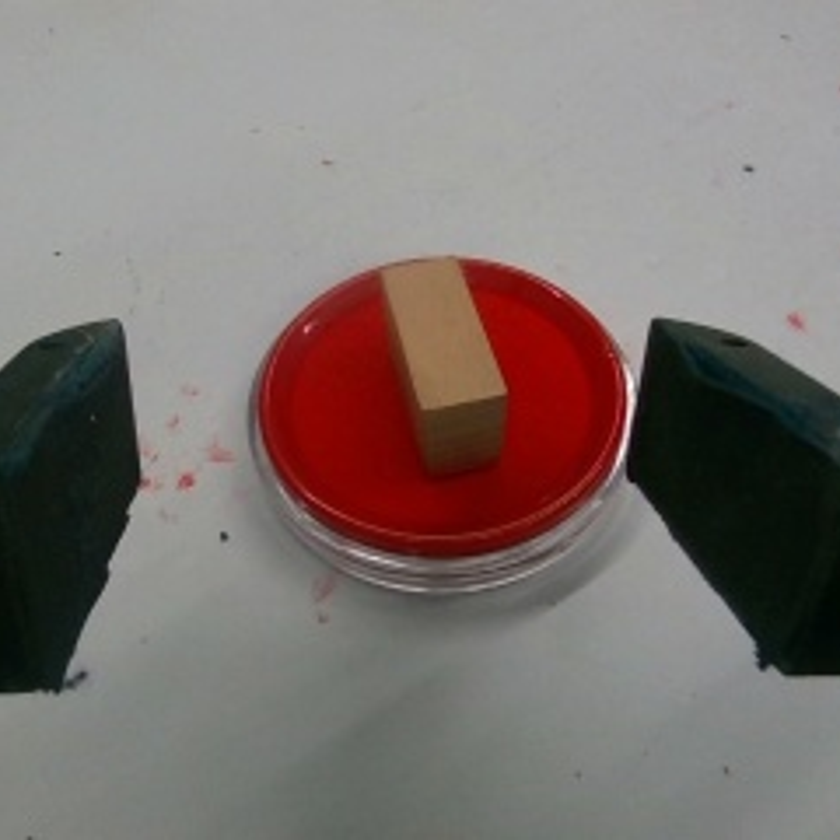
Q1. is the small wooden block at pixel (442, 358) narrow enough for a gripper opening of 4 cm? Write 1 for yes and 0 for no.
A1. 1

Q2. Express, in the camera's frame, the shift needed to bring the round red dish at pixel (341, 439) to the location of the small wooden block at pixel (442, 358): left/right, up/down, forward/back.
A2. Right: 1.8 cm, up: 1.5 cm, back: 2.0 cm

